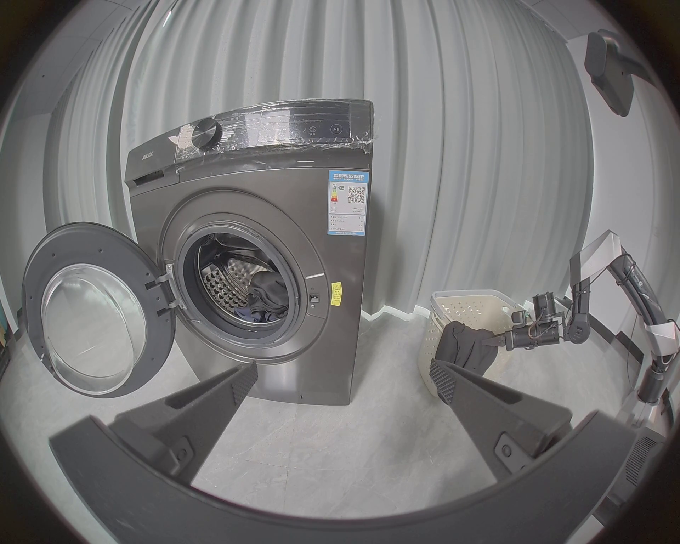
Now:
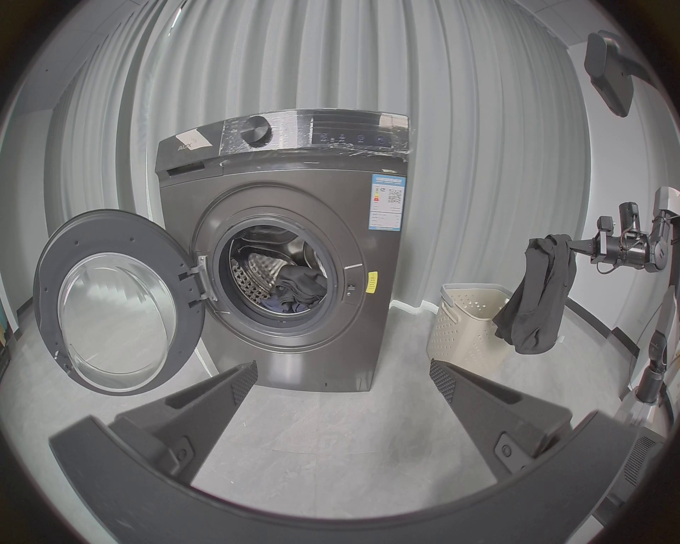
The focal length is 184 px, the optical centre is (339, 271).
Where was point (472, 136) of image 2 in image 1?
[466, 131]
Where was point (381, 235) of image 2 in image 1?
[345, 241]
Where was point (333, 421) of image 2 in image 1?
[308, 435]
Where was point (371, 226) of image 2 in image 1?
[330, 231]
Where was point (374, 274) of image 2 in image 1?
[338, 285]
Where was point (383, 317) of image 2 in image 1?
[354, 329]
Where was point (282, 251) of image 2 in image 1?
[259, 257]
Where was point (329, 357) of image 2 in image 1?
[300, 370]
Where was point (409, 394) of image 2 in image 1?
[392, 409]
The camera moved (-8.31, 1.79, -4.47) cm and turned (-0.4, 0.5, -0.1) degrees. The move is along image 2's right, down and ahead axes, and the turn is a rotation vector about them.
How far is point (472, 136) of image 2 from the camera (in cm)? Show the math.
Same point in image 1: (466, 131)
Lens distortion: too large to triangulate
Depth ≈ 70.1 cm
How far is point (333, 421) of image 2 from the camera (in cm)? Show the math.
Same point in image 1: (308, 435)
Lens distortion: too large to triangulate
Depth ≈ 51.3 cm
